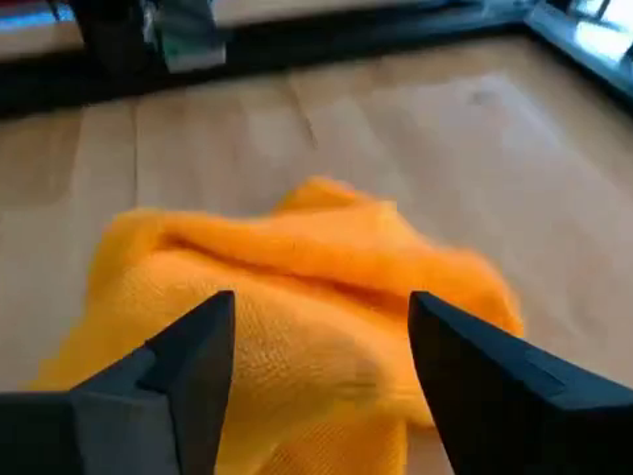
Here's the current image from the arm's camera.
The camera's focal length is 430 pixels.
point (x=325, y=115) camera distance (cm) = 34.5
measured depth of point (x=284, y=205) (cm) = 26.6
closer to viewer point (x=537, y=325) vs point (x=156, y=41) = point (x=537, y=325)
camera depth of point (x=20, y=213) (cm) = 27.2
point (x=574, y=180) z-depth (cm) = 29.5
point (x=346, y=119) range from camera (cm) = 34.1
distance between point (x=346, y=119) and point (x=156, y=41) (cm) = 17.5
